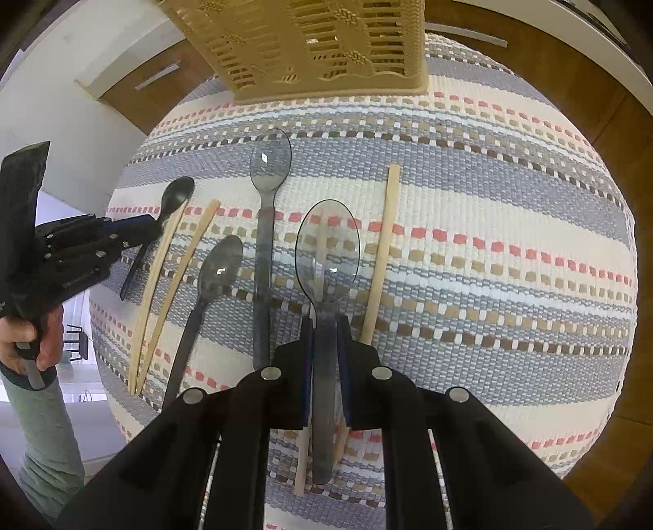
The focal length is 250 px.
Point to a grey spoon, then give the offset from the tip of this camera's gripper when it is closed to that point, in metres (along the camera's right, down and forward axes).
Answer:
(220, 271), offset (-0.074, -0.032, 0.036)

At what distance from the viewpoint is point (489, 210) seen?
131mm

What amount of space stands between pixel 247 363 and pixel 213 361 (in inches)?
1.19

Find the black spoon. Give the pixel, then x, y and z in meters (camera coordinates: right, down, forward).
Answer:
[176, 195], at (-0.131, -0.062, 0.188)

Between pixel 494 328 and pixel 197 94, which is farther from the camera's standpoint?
pixel 197 94

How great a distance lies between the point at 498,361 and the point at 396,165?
0.137 metres

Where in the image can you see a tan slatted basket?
[318, 45]

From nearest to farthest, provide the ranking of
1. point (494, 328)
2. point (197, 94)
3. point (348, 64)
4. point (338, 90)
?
point (494, 328) < point (348, 64) < point (338, 90) < point (197, 94)

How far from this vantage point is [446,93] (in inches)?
6.05

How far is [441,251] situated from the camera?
135 mm

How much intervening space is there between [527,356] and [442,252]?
8.8cm

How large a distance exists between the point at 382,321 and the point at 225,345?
0.105 metres

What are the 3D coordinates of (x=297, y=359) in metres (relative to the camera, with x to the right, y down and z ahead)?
(-0.011, 0.035, 0.089)

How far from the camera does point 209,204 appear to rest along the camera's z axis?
0.183 m

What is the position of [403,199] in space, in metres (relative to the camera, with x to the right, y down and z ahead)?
(0.048, -0.041, 0.146)

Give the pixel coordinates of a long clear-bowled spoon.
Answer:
(269, 163)

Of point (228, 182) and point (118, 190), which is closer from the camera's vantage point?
point (228, 182)

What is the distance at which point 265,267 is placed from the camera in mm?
158

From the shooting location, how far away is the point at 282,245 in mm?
160

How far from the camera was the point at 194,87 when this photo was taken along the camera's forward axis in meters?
0.332

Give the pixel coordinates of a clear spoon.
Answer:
(327, 253)

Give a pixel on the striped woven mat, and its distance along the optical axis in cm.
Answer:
(510,253), 12.3 cm

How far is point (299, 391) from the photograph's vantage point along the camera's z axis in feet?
0.243
